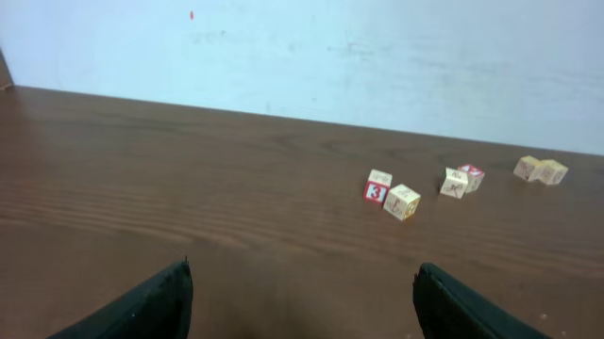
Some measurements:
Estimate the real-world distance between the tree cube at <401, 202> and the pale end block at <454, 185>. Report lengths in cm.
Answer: I get 10.9 centimeters.
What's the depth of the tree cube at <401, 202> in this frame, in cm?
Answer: Its depth is about 37.8 centimeters.
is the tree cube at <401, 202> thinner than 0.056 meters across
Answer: yes
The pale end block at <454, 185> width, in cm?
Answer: About 3.2 centimeters.
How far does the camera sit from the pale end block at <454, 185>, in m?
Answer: The depth is 0.432 meters.
